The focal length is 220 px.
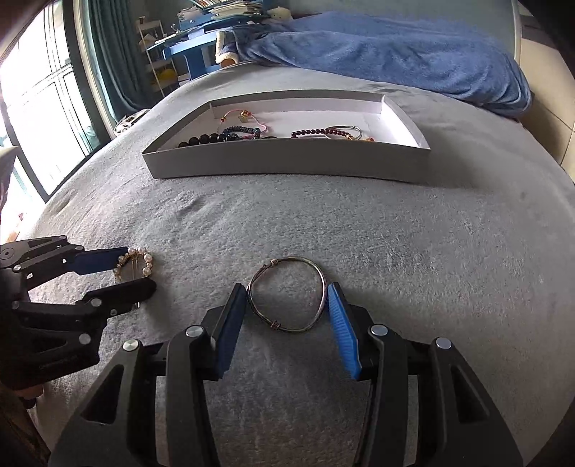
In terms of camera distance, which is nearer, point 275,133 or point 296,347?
point 296,347

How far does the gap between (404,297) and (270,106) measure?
0.33 metres

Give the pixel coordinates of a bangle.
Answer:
(285, 304)

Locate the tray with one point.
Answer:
(287,162)

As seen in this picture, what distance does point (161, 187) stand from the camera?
0.21m

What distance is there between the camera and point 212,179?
20.5cm

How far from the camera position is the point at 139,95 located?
4.344 ft

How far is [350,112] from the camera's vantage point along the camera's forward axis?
290 mm

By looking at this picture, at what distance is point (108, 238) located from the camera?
16.8 cm

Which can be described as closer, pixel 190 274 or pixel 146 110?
pixel 190 274

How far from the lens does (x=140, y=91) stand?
1.33 meters

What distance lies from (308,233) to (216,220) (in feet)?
0.23

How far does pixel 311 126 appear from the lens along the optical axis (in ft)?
0.86

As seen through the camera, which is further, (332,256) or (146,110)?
(146,110)

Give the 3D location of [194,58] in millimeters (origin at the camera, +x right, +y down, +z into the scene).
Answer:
(-752, -1473, 1277)

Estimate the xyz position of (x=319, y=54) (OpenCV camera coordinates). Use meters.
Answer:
(0.137, -0.714, 0.649)

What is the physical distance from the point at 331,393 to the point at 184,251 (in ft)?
0.43

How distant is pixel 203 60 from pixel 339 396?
2181 mm

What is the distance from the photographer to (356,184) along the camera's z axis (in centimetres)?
17.9
